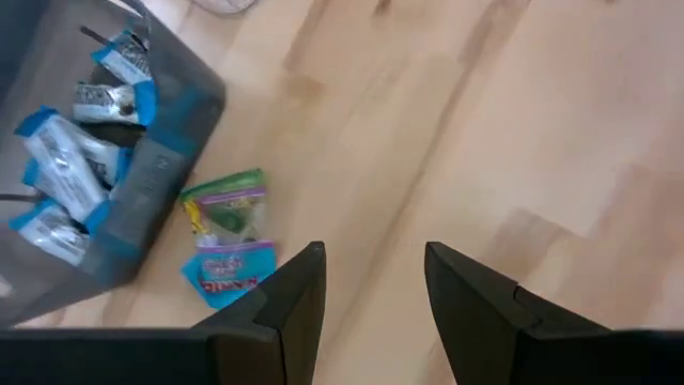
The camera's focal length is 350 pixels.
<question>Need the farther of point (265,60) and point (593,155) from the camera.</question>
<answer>Comparing how far point (265,60) and point (593,155) are from the camera, the farther is point (265,60).</answer>
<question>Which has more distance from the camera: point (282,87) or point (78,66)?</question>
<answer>Of the pair point (78,66) and point (282,87), the one farther out is point (78,66).</answer>
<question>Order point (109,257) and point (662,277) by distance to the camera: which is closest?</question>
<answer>For point (109,257) versus point (662,277), closer to the camera is point (662,277).</answer>
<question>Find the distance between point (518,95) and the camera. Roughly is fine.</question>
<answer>In camera coordinates, point (518,95) has a depth of 21 cm.</answer>
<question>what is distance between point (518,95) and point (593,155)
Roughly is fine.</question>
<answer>Between point (518,95) and point (593,155), the distance is 5 cm.</answer>
